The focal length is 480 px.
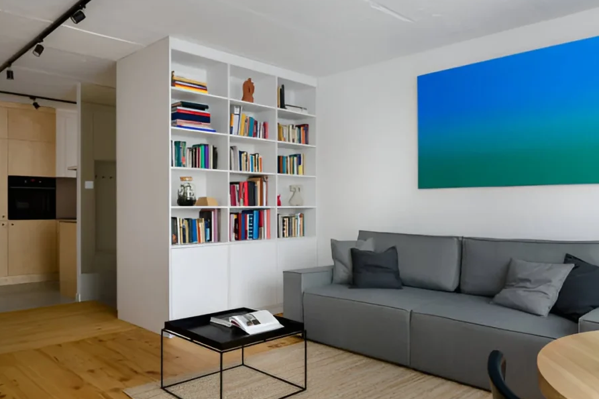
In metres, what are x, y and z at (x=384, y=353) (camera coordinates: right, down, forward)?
(0.60, 1.08, 3.37)

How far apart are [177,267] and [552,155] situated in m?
3.22

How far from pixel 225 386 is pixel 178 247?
5.10 ft

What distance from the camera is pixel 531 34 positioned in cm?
389

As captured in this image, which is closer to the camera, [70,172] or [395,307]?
[395,307]

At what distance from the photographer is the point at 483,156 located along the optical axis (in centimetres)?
413

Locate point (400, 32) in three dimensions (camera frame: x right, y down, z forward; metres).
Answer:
(0.86, -1.41, 4.08)

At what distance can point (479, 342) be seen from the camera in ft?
9.38

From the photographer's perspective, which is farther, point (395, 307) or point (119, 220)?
point (119, 220)

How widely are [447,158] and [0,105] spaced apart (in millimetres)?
6160

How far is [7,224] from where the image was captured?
6.90 meters

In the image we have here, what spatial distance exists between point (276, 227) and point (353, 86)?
1.73m

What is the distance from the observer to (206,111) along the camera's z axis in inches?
182

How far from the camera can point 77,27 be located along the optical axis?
3.96 m

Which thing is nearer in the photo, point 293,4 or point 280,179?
point 293,4

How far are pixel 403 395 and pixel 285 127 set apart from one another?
331 cm

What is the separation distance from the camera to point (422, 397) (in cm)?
279

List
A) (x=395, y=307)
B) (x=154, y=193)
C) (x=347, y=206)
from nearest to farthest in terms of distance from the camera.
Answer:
(x=395, y=307) → (x=154, y=193) → (x=347, y=206)

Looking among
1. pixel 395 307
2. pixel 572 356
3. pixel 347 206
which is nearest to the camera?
pixel 572 356

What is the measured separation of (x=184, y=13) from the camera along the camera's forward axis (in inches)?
145

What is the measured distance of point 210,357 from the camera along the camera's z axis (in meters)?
3.61

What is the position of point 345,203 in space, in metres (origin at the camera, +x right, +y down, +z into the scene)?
(0.51, 0.05, 5.27)

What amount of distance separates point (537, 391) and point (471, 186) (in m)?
1.98
